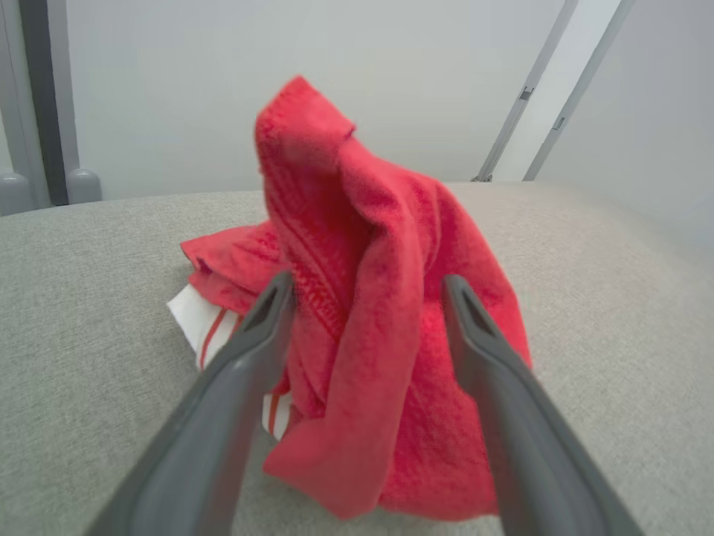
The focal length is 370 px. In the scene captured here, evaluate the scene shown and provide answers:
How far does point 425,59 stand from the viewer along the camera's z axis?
0.76 metres

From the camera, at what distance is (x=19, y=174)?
1.529 feet

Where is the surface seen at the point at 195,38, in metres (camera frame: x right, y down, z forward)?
(-0.221, -0.314, 0.494)

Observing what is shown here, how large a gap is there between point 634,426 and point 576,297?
13.2cm

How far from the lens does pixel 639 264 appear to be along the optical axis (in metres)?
0.44

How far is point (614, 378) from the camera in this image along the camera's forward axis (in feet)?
0.85

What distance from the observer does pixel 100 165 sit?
1.711 ft

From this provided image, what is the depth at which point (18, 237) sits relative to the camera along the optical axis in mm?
242

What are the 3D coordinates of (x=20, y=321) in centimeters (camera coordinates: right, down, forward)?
(-17.3, 2.8, 18.6)

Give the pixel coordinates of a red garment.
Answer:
[381, 335]

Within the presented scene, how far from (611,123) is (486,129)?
1.097 feet

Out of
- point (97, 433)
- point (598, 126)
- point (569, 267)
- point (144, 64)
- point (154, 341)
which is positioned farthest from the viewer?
point (598, 126)

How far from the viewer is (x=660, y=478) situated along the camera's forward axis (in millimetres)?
200

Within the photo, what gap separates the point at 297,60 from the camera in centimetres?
59.7

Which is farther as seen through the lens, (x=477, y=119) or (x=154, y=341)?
(x=477, y=119)

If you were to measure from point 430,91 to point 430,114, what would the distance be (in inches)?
2.35

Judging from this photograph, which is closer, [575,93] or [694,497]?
[694,497]

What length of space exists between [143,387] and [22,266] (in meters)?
0.13
